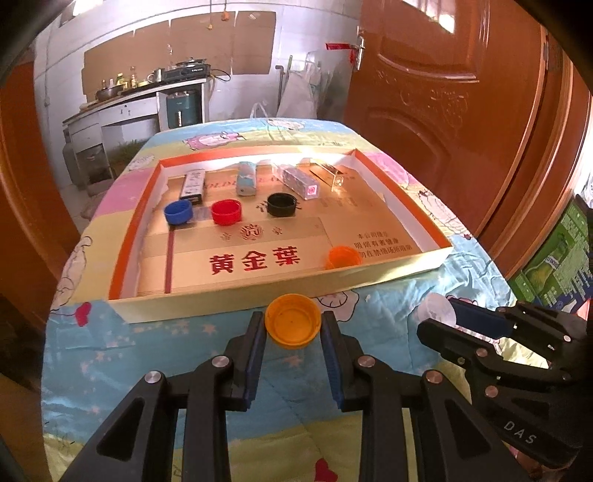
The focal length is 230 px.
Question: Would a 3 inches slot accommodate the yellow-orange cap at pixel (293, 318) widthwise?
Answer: Yes.

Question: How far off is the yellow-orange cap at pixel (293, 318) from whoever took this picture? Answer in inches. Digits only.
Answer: 4.8

